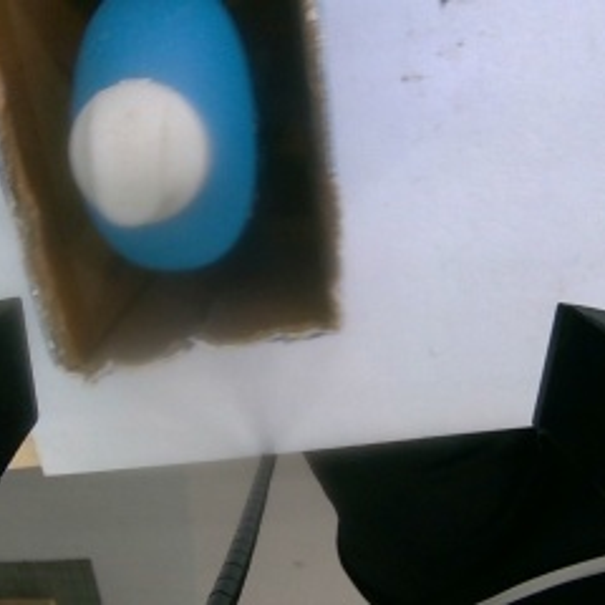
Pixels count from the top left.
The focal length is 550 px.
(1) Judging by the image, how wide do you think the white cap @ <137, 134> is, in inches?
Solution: 1.3 inches.
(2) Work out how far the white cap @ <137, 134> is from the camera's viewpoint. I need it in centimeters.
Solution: 12.1 centimeters.
